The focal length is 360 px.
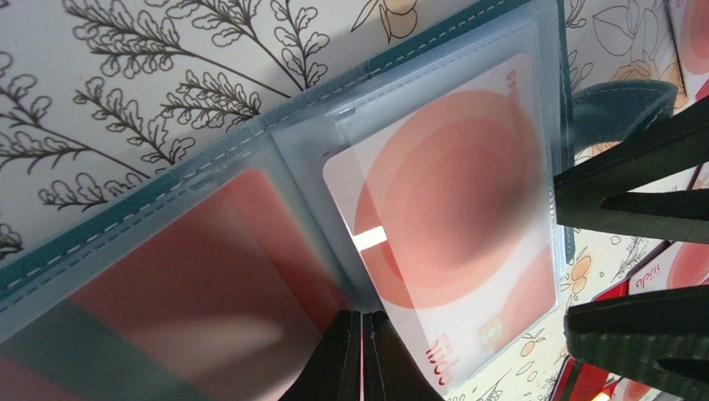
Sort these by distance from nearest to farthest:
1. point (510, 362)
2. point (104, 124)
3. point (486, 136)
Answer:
1. point (104, 124)
2. point (486, 136)
3. point (510, 362)

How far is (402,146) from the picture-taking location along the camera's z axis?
72 millimetres

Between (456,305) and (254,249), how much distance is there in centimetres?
5.6

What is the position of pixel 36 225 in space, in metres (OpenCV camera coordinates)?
(-0.054, 0.004, 0.060)

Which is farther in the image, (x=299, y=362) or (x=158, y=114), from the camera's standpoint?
(x=299, y=362)

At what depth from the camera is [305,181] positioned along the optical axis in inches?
2.89

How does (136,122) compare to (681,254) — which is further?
(681,254)

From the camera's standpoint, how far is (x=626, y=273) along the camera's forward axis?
182 mm

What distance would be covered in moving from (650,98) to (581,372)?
0.523ft

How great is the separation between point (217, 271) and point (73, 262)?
0.02 m

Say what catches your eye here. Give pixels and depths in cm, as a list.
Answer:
- red card (209, 276): 7.3 cm

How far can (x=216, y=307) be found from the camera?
7.5 cm

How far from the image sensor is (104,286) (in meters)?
0.07

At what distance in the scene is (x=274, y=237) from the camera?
0.251 ft

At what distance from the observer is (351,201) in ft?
0.24

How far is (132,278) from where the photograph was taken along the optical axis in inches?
2.61

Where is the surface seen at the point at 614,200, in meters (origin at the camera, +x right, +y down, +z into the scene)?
(0.074, 0.000, 0.102)

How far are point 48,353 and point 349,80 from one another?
0.08 meters
